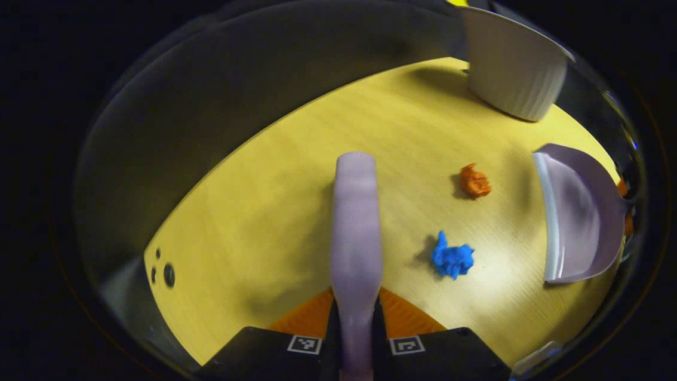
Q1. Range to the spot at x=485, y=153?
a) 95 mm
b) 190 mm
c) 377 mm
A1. b

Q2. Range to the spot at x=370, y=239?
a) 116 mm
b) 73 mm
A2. a

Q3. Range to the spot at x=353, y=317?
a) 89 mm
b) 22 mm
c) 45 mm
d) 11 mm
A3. a

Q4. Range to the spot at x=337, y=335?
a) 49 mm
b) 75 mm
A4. b

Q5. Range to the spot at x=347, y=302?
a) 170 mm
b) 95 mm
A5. b

